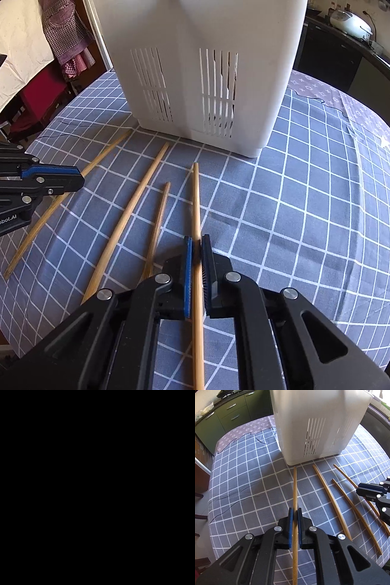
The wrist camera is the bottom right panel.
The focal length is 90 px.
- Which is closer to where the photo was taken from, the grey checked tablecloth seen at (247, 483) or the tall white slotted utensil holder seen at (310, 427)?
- The tall white slotted utensil holder.
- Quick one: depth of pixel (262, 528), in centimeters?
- Looks like 13.1cm.
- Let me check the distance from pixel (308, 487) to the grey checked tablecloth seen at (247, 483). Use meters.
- 0.113m
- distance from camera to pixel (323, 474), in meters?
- Somewhere near 0.164m.
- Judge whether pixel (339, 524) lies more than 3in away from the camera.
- Yep
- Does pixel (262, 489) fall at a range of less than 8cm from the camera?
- Nope
